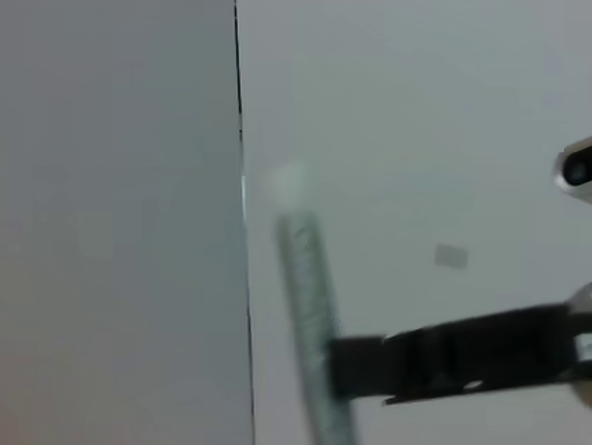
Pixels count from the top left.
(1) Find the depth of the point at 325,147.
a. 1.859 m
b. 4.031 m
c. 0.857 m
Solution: c
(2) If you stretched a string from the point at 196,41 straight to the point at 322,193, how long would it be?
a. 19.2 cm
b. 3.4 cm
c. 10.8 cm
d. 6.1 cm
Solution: a
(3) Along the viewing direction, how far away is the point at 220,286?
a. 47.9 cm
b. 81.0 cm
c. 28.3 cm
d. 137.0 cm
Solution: b
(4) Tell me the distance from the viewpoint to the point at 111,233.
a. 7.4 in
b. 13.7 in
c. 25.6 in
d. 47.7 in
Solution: c
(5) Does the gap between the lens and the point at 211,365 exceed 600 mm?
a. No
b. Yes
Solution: b
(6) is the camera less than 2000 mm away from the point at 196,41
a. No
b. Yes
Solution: b
